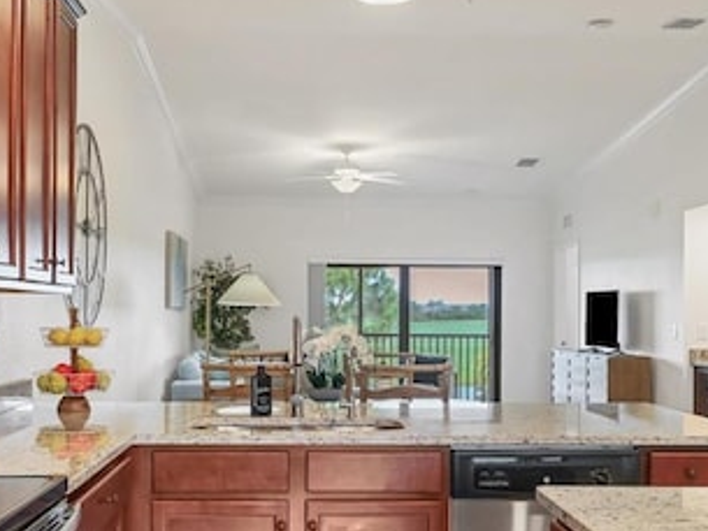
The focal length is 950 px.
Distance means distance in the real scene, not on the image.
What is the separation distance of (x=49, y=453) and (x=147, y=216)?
408cm

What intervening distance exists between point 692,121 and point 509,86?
1475 mm

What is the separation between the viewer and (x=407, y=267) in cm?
1130

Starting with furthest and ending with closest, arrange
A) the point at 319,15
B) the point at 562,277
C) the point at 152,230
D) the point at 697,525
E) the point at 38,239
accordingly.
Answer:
the point at 562,277
the point at 152,230
the point at 319,15
the point at 38,239
the point at 697,525

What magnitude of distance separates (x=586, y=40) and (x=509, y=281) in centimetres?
587

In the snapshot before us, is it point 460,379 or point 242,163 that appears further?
point 460,379

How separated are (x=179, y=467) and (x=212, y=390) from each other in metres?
1.07

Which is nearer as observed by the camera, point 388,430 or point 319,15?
point 388,430

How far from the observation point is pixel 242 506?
2976 millimetres

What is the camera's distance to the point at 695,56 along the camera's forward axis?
20.1 feet

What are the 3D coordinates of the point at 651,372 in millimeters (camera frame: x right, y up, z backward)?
(2432, -884, -7882)

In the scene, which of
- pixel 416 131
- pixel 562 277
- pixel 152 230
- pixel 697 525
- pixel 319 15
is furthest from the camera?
pixel 562 277

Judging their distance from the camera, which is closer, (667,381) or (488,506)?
(488,506)

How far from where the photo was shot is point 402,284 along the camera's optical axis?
11.3 meters

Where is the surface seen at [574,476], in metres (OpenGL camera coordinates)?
(0.70, -0.67, -3.01)

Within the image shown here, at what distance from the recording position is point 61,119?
10.3 ft

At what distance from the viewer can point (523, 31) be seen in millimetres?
5342

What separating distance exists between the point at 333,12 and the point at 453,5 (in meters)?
0.61

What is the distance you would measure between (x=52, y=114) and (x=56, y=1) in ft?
1.31

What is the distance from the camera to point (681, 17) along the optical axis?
17.2 ft

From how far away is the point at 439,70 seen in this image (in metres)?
6.10

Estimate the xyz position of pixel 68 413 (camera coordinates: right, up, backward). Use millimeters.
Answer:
(-919, -477, -2979)

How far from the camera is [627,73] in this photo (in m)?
6.36
